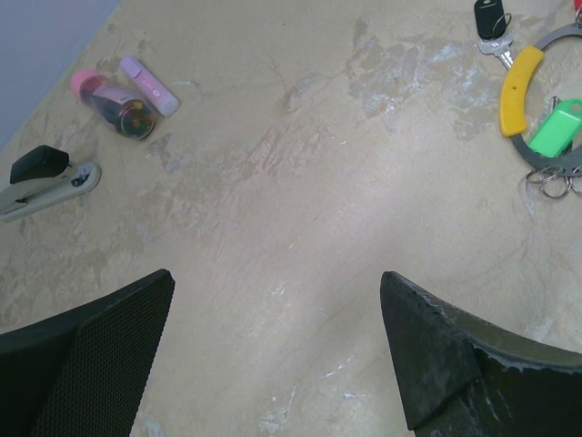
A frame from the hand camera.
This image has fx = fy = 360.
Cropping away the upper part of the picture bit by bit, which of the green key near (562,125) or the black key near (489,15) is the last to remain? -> the green key
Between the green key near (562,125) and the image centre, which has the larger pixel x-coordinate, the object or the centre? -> the object
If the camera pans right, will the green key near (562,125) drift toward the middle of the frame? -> yes
